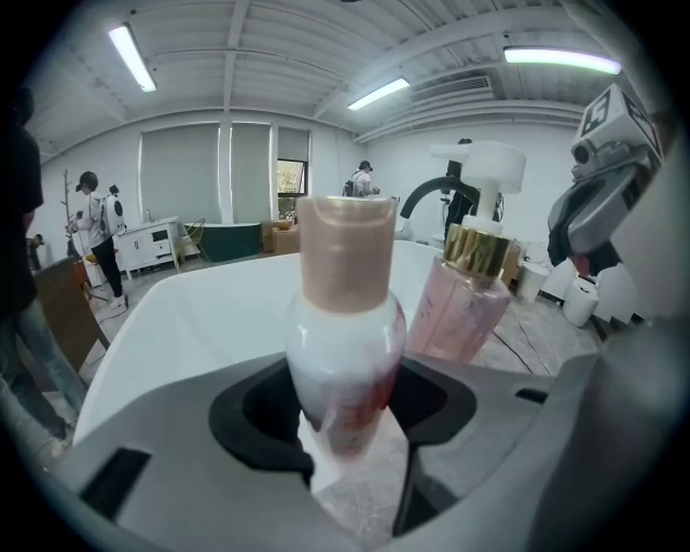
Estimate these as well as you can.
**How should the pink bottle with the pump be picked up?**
Grip it around its body and keep it upright, without pressing down on the pump.

**If I'm looking through this camera, how far away is the spot at column 225, row 181?**
255 centimetres

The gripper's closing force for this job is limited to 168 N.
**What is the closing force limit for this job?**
The closing force limit is 168 N.

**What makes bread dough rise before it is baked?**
Gas produced by yeast

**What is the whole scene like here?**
It is a bright room with a white ceiling, long ceiling lights and windows with blinds, seen through a fisheye lens. A gripper in the foreground holds a bottle near a pink pump bottle and a large white tub. Several people are standing around the room, and there is some furniture against the far wall.

**in the picture how much farther away the spot at column 327, row 173 is than the white bottle at column 343, row 345**
357 centimetres

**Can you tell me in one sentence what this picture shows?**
A gripper holds a white bottle with a pinkish-beige cap in front of a pink pump bottle and a white tub, with several people in the room behind.

